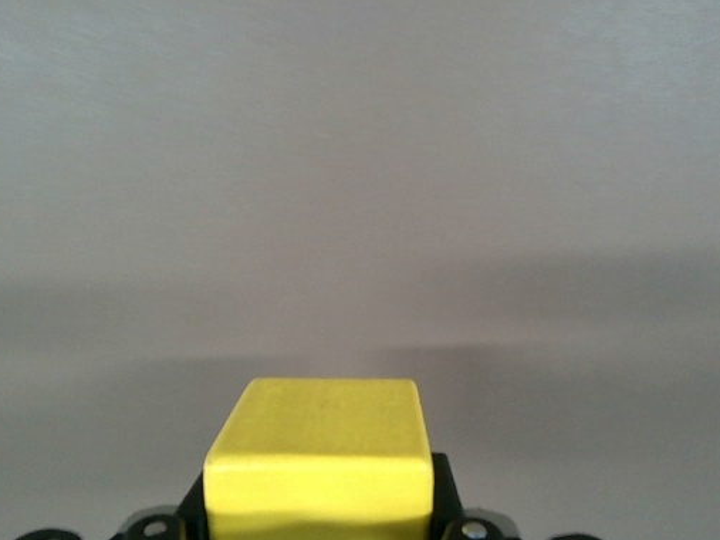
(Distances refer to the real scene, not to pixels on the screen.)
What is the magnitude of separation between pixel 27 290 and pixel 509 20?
23.9cm

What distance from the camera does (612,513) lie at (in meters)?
0.268

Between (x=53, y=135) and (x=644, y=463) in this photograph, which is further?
(x=644, y=463)

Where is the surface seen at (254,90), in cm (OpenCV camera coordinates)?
(-4.4, -7.5, 23.1)

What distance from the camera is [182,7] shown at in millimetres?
225

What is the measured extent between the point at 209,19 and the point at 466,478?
0.236 meters

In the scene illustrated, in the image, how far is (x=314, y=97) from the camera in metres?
0.232

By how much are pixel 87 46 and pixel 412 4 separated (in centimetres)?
13.4

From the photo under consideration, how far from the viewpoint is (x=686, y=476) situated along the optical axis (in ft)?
0.869

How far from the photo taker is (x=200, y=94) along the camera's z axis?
23.1 cm

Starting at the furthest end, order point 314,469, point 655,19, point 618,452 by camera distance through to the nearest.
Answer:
point 618,452 > point 655,19 > point 314,469

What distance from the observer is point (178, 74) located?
23.0cm

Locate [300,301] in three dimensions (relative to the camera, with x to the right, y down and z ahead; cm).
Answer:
(-2.7, 1.4, 24.8)

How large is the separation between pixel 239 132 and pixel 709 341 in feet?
0.767

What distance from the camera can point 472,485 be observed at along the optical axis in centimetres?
26.5

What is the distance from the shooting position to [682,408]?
258 mm

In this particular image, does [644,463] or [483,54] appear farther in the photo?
[644,463]

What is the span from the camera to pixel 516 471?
10.39 inches

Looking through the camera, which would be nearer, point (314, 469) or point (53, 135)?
point (314, 469)

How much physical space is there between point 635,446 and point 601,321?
0.221 feet

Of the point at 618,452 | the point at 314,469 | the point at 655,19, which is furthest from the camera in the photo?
the point at 618,452

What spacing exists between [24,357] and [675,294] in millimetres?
300

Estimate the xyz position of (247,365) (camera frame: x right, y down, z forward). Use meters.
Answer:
(-0.052, 0.044, 0.253)
